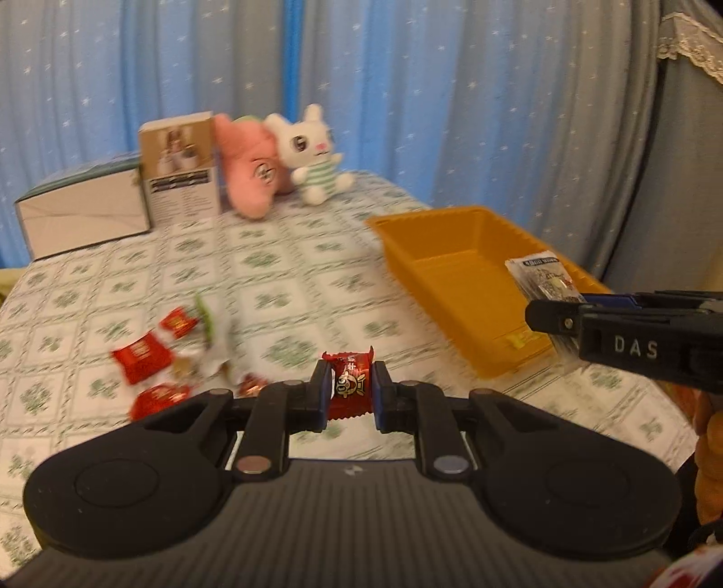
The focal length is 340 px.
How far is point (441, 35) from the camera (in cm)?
67.4
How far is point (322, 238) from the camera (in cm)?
50.3
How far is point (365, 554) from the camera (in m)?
0.039
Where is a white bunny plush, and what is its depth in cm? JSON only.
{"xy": [305, 144], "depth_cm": 54.8}
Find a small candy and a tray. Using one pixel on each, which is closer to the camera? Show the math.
Small candy: pixel (352, 384), depth: about 13.7 cm
Tray: pixel (448, 256), depth: about 48.5 cm
Depths: 13.7 < 48.5
Answer: small candy
